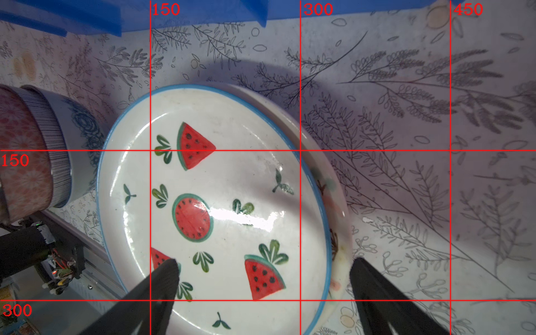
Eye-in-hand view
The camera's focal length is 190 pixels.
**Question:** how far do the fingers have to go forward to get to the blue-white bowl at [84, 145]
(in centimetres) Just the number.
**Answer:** 11.0

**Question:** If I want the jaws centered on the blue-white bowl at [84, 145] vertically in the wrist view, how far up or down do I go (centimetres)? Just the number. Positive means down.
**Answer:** -2.0

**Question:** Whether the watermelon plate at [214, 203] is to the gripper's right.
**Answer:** no

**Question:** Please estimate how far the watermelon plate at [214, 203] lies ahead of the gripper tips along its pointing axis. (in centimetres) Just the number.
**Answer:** 5.7

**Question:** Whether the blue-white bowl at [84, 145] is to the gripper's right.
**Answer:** no

